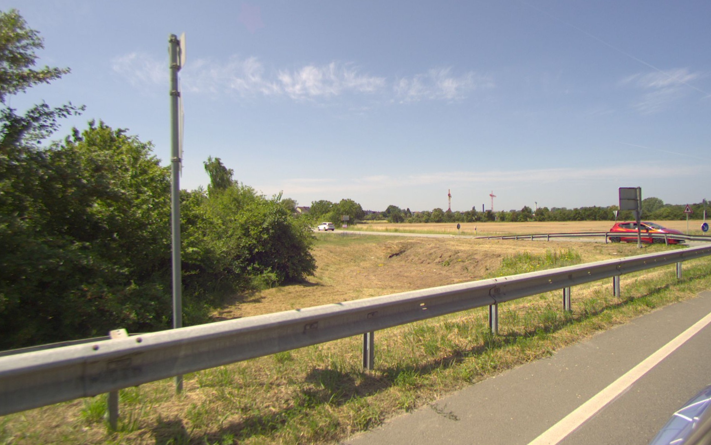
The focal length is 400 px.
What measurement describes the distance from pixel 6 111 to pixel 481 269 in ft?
78.3

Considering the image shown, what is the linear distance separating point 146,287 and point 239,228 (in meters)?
6.16

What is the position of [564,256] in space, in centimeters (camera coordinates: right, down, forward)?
(1207, 189, 2316)

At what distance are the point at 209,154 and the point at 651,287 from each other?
5193cm

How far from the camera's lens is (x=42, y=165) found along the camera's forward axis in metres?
6.98

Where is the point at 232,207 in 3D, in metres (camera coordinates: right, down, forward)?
(-4.81, -0.57, 15.86)

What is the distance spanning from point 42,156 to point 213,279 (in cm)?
607

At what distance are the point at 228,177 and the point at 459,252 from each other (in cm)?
3322

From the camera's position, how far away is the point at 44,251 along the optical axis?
5948mm

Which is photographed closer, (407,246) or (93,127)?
(93,127)

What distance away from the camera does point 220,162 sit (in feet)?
173

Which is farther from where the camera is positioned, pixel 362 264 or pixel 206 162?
pixel 206 162

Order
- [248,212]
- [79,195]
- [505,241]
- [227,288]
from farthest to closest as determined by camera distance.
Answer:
[505,241] > [248,212] > [227,288] > [79,195]

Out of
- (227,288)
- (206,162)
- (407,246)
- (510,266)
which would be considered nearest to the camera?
(227,288)

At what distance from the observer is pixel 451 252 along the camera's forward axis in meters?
30.4

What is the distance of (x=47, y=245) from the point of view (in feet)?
19.8

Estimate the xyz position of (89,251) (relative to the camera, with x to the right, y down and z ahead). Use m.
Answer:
(-4.88, 0.50, 7.54)

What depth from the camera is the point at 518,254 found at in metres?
25.5

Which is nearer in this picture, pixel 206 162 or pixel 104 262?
pixel 104 262

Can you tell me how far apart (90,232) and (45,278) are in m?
2.15

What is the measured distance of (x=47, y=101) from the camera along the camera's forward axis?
7.04 m

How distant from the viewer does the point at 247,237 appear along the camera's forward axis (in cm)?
1466

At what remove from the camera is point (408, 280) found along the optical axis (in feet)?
83.2
